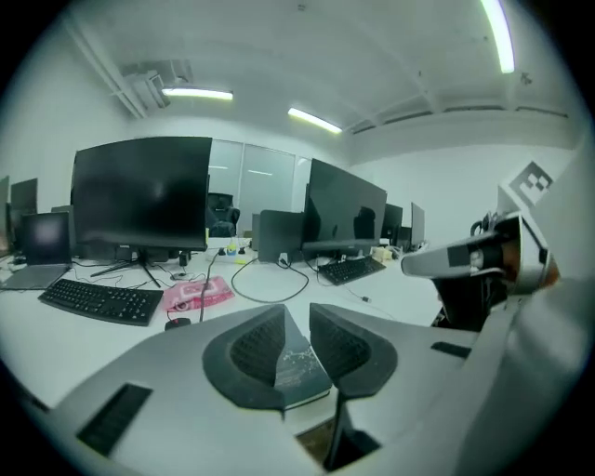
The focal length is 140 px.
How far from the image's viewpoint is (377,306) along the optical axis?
1.253 ft

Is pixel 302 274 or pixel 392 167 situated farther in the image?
pixel 392 167

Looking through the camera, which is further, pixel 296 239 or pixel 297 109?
pixel 297 109

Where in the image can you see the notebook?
(299, 368)

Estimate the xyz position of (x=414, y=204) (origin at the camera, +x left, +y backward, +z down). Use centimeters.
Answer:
(-110.1, -108.5, -28.8)

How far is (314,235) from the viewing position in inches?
23.19

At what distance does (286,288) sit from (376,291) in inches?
13.30

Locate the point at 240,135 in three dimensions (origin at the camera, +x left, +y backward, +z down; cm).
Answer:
(128.4, -267.8, -228.5)

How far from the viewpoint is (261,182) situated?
3109mm

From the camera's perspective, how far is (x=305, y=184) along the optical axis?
361.8cm

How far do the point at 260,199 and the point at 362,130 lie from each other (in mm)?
3744

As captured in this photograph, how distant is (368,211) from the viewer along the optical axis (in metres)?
0.758

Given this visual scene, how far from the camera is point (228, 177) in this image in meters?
2.755

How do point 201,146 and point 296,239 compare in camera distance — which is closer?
point 201,146

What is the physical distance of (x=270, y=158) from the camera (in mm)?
3094

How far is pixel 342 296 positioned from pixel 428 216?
9.929ft

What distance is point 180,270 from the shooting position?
0.461 metres

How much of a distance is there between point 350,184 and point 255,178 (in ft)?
9.445
